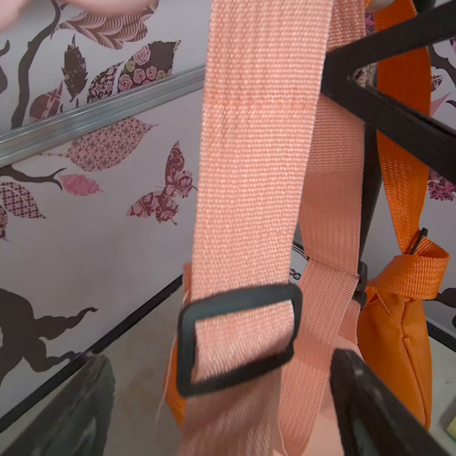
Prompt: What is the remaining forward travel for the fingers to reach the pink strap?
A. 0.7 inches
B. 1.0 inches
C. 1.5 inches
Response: C.

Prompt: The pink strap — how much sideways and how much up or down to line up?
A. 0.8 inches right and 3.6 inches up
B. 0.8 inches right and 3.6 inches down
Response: A.

